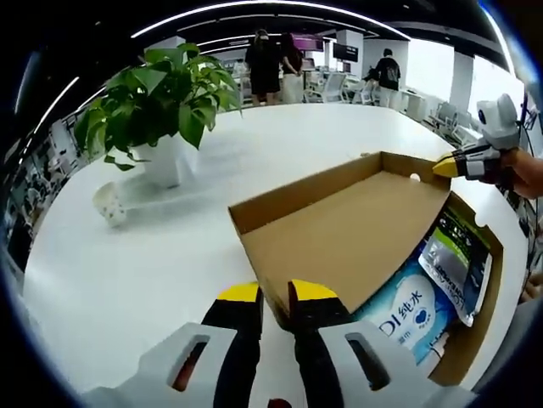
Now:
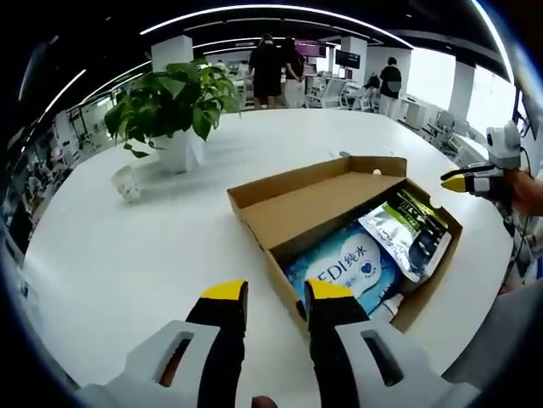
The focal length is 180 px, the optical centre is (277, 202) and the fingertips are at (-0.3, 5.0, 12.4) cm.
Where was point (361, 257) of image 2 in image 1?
[416, 306]
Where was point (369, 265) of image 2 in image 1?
[424, 313]
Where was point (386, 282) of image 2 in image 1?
[439, 328]
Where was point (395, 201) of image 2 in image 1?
[445, 223]
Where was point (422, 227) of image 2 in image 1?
[471, 253]
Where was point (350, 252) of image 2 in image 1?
[405, 300]
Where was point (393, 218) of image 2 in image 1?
[446, 247]
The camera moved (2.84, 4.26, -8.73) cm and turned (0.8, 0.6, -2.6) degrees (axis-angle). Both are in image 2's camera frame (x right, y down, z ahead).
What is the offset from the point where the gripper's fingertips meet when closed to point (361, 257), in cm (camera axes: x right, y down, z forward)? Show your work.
In image 1: (416, 306)
Lens distortion: too large to triangulate
Depth by eye ≈ 20.8 cm
Right of the camera ≈ 10.8 cm
Down from the camera ≈ 7.1 cm
From the fingertips = (right, down, depth) − fingertips = (10.8, 7.1, 20.8) − (-0.3, 5.0, 12.4) = (11.1, 2.1, 8.4) cm
Between the fingers? no
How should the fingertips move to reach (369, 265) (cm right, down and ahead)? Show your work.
In image 1: (424, 313)
Lens distortion: too large to triangulate
Depth by eye ≈ 20.0 cm
Right of the camera ≈ 11.8 cm
Down from the camera ≈ 8.1 cm
From the fingertips = (right, down, depth) − fingertips = (11.8, 8.1, 20.0) − (-0.3, 5.0, 12.4) = (12.1, 3.1, 7.6) cm
Between the fingers? no
